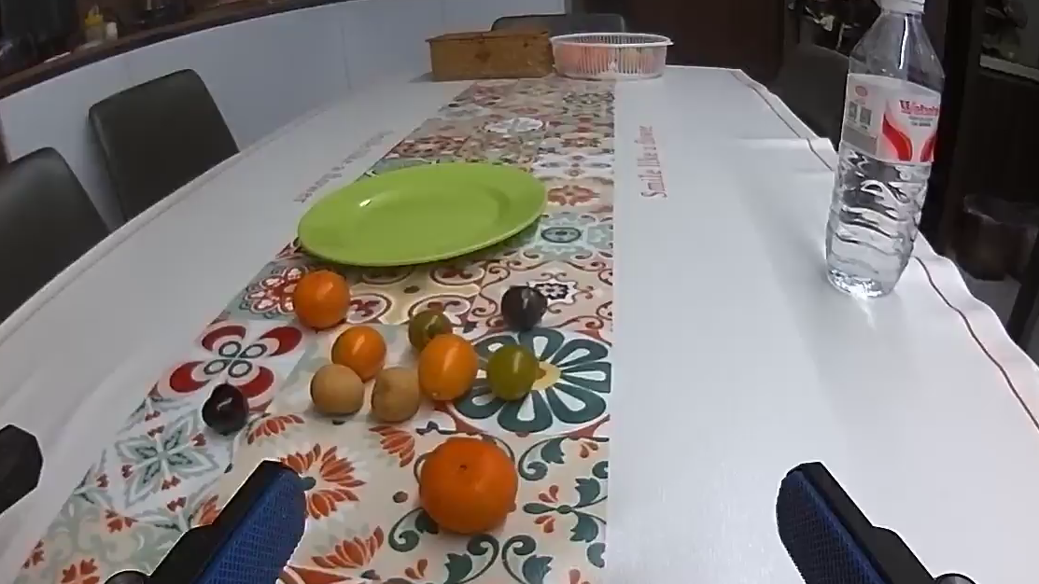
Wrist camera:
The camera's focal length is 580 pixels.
For the orange @ x=468, y=478, the width is 4.0 centimetres.
Between the orange @ x=468, y=478 and the white basket @ x=587, y=57, the one that comes first in depth is the orange.
The green plate @ x=421, y=213 appears at a camera distance of 51.8 centimetres.
